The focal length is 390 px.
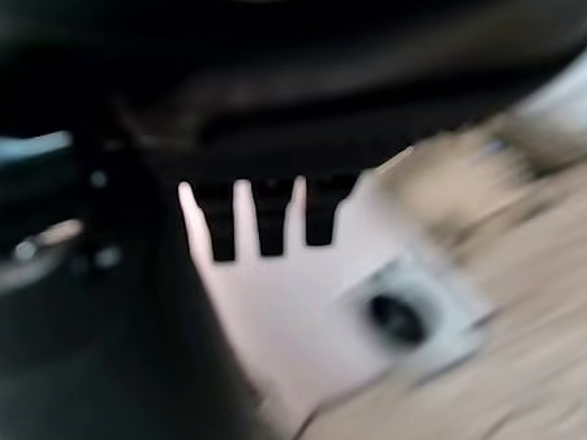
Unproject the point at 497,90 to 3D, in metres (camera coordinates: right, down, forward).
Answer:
(0.032, -0.020, 0.063)

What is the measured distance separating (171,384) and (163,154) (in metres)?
0.048

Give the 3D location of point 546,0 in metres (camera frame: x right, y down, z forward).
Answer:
(0.033, -0.029, 0.053)

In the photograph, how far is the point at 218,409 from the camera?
0.090 metres

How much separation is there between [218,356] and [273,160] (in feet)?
0.158

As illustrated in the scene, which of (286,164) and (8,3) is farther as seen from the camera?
(286,164)

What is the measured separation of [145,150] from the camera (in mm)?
61

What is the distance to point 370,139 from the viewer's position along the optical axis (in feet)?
0.224

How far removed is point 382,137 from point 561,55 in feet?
0.091

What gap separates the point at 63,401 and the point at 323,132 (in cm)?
7.0

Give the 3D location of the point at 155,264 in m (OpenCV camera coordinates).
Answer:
(-0.026, 0.008, 0.073)

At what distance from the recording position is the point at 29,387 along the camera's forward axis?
0.071 metres

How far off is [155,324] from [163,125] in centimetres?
4.0

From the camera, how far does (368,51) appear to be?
0.182ft

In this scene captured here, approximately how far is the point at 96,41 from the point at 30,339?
0.052 m

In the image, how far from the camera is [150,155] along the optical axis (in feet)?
0.204

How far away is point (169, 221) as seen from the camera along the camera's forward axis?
74mm

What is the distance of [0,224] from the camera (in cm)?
6.3

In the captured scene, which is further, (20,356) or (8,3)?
(20,356)

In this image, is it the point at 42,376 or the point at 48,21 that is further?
the point at 42,376

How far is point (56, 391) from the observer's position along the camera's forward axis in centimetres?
7.2
